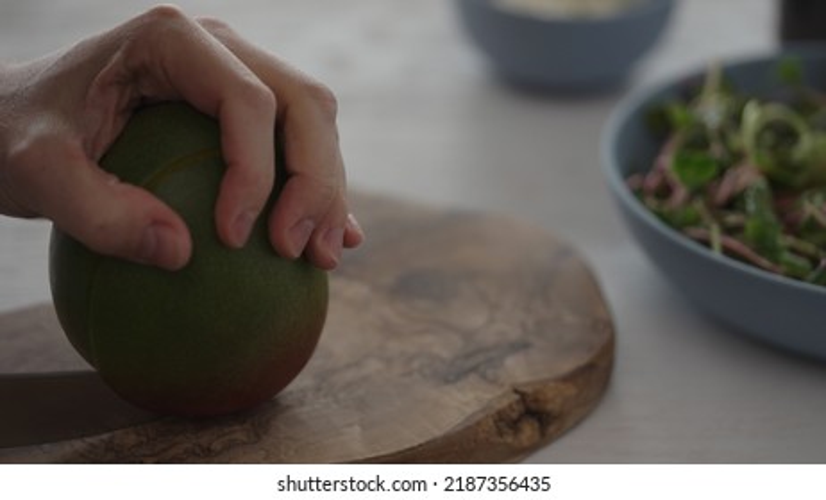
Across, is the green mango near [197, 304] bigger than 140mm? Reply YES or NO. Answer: NO
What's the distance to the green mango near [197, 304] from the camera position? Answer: 663mm
